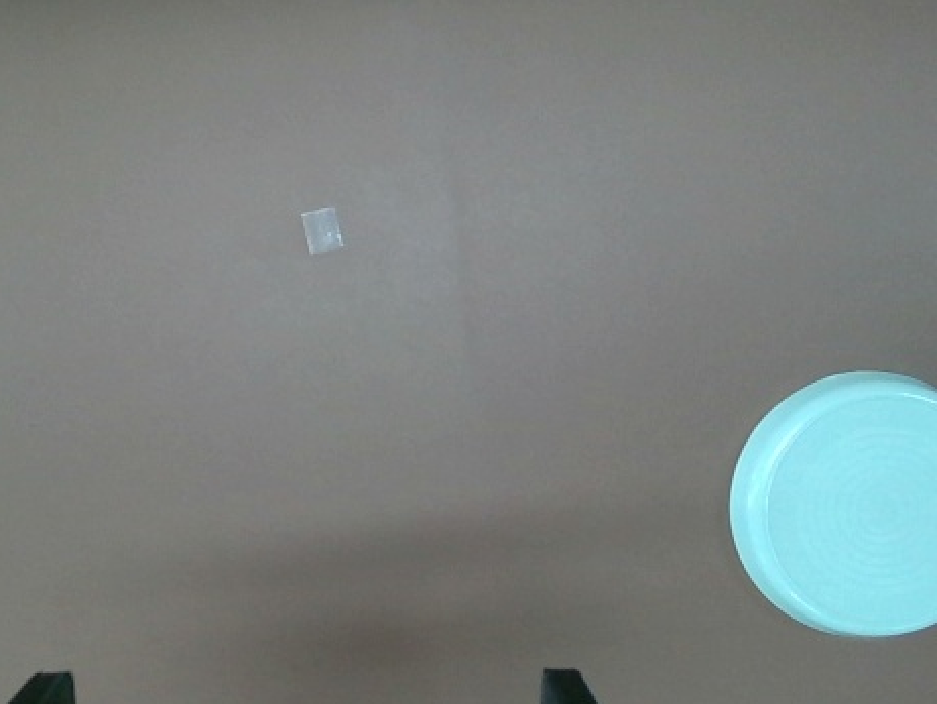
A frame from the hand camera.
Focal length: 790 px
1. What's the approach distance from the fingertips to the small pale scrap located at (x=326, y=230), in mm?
388
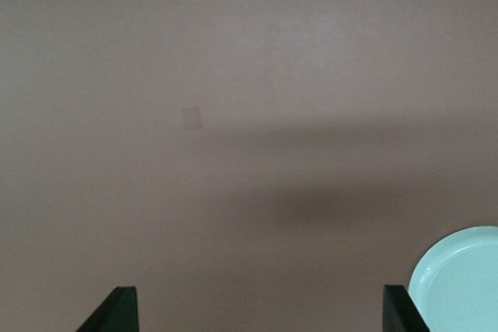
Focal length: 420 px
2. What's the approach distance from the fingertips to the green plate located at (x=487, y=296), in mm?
317
